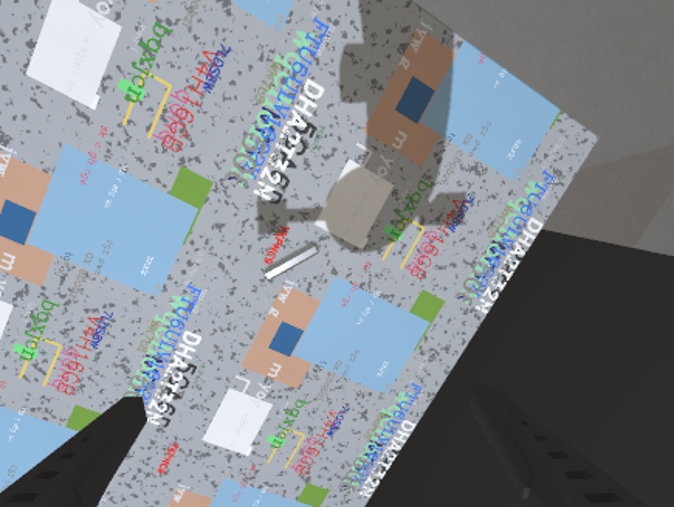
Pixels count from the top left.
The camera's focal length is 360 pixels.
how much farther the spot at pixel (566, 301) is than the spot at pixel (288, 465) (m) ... 0.320
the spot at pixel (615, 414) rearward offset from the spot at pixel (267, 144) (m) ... 0.225
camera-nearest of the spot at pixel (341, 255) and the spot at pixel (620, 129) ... spot at pixel (341, 255)
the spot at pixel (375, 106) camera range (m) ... 0.281
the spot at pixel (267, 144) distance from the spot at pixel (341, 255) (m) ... 0.104
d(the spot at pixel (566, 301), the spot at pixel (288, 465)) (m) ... 0.572
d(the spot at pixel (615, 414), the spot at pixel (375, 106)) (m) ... 0.536
